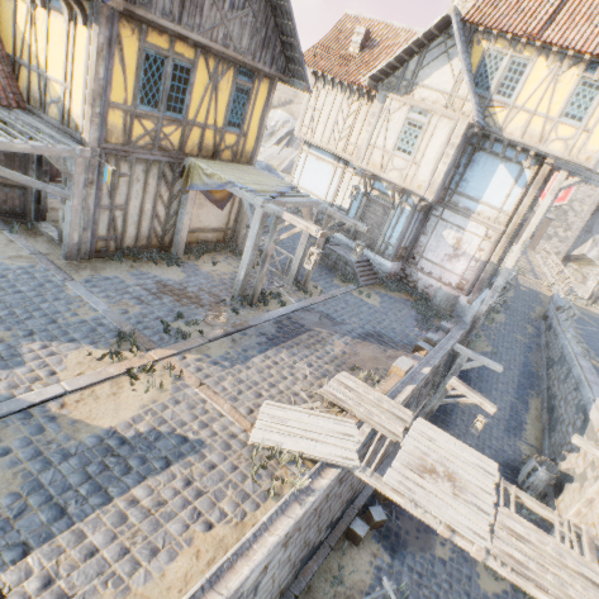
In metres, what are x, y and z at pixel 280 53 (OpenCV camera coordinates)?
(-0.52, -7.46, 12.72)

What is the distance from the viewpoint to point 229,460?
6915mm

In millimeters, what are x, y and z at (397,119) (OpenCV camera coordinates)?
(3956, -7154, 16203)

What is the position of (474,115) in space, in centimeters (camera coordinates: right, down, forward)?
(608, -632, 1379)

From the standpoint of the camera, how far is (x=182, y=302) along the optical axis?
11017mm

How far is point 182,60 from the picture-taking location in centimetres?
1069

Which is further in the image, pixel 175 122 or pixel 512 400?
pixel 512 400

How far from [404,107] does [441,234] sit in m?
5.26

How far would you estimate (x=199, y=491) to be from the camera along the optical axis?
6.23 m

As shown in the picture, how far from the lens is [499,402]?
17464 millimetres

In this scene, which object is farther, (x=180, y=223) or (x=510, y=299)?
(x=510, y=299)

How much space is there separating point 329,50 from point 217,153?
10.4 metres

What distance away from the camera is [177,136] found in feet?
38.4

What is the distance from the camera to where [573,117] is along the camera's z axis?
43.2ft

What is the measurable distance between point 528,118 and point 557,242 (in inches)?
1440

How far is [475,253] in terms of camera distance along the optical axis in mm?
16191

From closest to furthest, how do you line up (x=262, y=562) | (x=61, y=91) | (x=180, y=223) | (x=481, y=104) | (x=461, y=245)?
1. (x=262, y=562)
2. (x=61, y=91)
3. (x=180, y=223)
4. (x=481, y=104)
5. (x=461, y=245)

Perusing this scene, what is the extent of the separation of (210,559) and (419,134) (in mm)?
15438

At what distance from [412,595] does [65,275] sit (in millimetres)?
11270

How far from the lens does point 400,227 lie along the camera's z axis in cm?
1691

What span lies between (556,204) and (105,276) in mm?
47136

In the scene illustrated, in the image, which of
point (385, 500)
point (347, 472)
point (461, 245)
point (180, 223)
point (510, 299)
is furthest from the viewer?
point (510, 299)

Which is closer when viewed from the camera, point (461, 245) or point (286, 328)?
point (286, 328)
